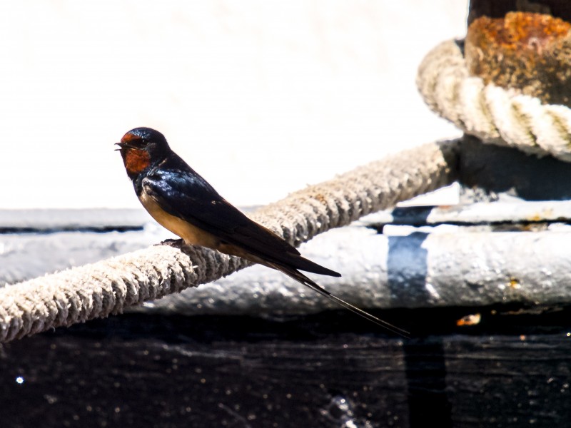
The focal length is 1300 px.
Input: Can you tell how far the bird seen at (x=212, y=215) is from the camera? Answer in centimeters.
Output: The distance from the camera to the bird seen at (x=212, y=215) is 64.3 centimeters.
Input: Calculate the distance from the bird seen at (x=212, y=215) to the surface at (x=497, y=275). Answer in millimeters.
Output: The bird seen at (x=212, y=215) and the surface at (x=497, y=275) are 142 millimeters apart.
